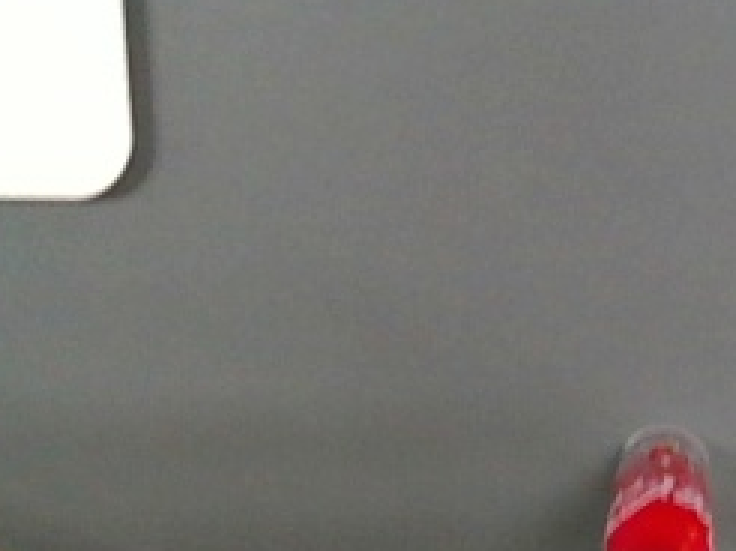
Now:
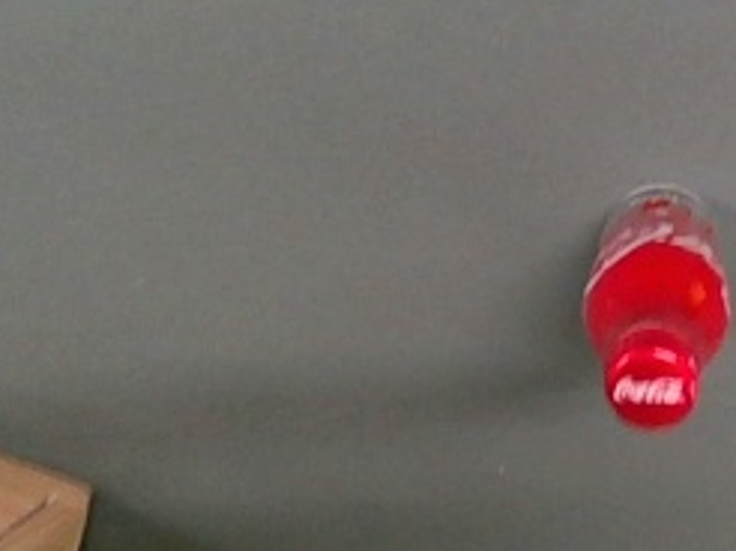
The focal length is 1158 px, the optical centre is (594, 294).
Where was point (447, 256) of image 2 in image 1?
[494, 472]
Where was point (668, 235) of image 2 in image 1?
[670, 490]
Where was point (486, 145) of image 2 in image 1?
[530, 390]
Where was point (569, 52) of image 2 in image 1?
[599, 324]
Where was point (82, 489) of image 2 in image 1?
out of view
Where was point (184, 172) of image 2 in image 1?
[292, 395]
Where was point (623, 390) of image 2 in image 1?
out of view
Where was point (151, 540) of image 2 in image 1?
out of view
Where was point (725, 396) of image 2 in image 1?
out of view
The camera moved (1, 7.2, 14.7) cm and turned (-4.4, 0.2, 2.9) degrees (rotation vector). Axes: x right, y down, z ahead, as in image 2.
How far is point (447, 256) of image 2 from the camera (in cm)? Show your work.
Match in image 1: (494, 472)
Lens distortion: small
Corrected for the turn = (494, 472) rotated by (4.4, -0.2, -2.9) degrees = (498, 387)
Disparity in y = 387 − 256 = 131 px
Pixels from centre = 387 − 294 = 93 px
Depth = (focal length × move down − pixels from centre × move ahead) / disparity = (1158 × 7.2 − 93 × 14.7) / 131 = (8337.6 − 1367.1) / 131 = 6970.5 / 131 = 53.2 cm
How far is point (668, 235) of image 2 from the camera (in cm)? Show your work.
Match in image 1: (670, 490)
Lens distortion: small
Corrected for the turn = (670, 490) rotated by (4.4, -0.2, -2.9) degrees = (673, 396)
Disparity in y = 396 − 235 = 161 px
Pixels from centre = 396 − 294 = 102 px
Depth = (focal length × move down − pixels from centre × move ahead) / disparity = (1158 × 7.2 − 102 × 14.7) / 161 = (8337.6 − 1499.4) / 161 = 6838.2 / 161 = 42.5 cm
